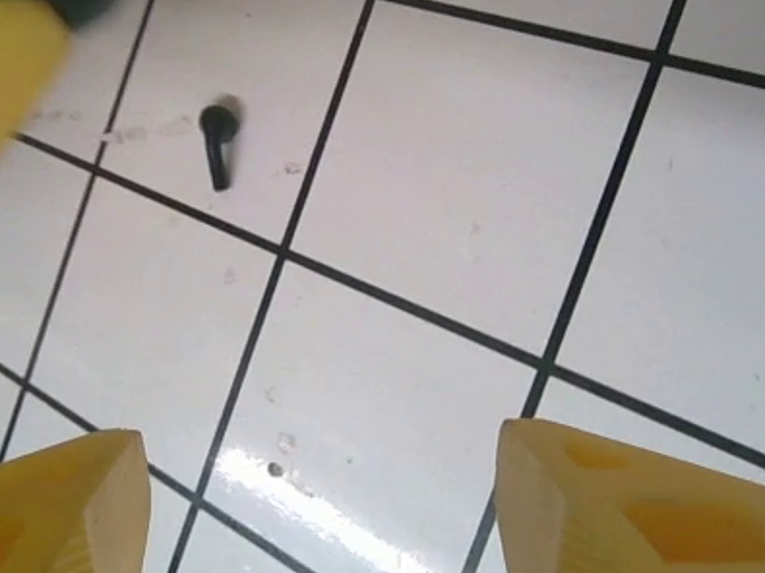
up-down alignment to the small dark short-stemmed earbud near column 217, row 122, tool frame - Down 38 millimeters.
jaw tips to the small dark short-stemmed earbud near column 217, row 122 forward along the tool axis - 206 millimeters.
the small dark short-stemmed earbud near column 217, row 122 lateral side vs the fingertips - Left.
